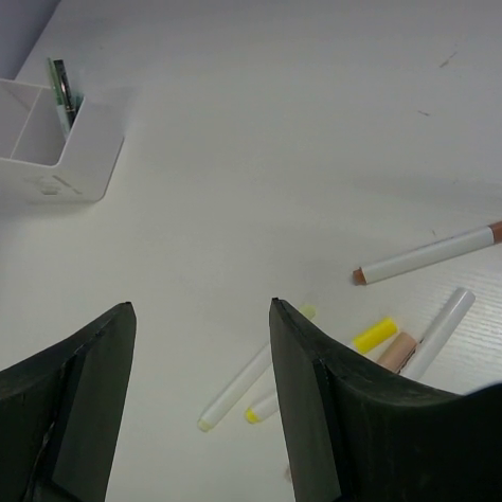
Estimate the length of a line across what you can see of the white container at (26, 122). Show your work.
Real size ≈ 12.0 cm
Edge pixels: (6, 187), (38, 85)
Apparent size = √((38 - 6)² + (187 - 85)²) = 107 px
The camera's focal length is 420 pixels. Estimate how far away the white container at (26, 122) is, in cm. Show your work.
Depth = focal length × real size / apparent size = 420 × 12.0 / 107 = 47.1 cm
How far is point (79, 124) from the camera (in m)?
0.430
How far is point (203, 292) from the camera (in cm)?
36.1
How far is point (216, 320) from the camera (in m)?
0.345
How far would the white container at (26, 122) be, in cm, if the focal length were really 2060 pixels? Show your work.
Depth = focal length × real size / apparent size = 2060 × 12.0 / 107 = 231.0 cm
